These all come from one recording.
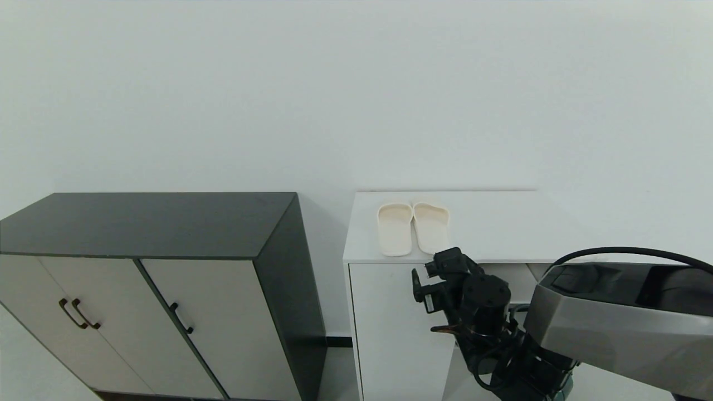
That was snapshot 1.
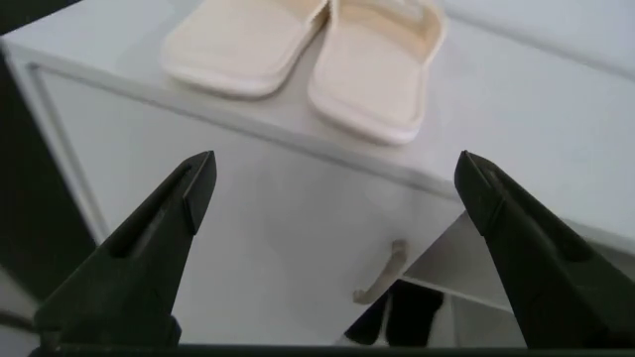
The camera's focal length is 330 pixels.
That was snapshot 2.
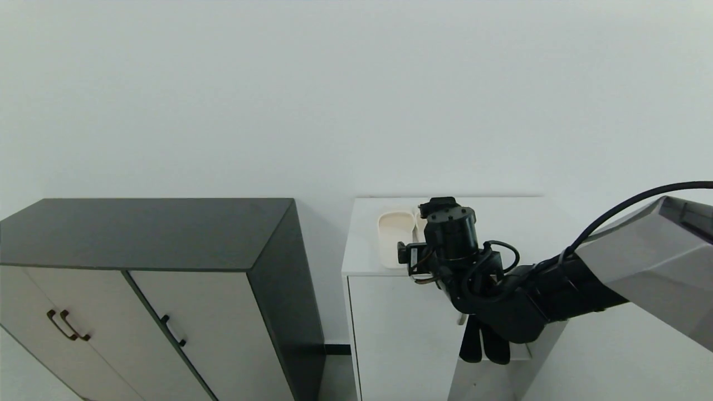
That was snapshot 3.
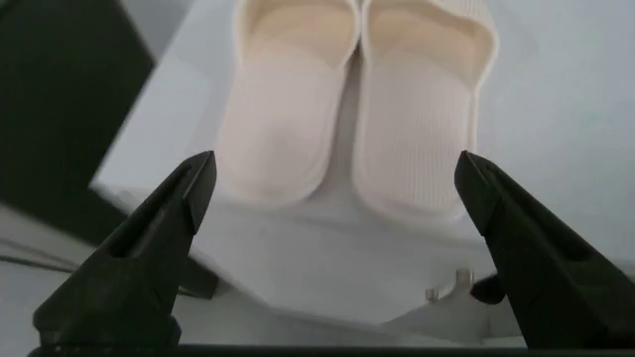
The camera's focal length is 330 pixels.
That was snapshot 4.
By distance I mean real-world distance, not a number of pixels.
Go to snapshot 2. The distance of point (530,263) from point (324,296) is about 0.277 m.
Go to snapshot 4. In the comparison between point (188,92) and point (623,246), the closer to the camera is point (623,246).
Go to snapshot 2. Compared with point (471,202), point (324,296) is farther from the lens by 0.223 m.
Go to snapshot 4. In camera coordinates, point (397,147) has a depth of 0.208 m.
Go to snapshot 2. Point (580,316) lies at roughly 0.067 m from the camera.
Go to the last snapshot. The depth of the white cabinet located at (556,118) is 0.236 m.
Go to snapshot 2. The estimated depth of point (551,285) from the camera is 0.076 m.
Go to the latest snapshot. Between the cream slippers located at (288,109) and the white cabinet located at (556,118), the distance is 0.196 m.
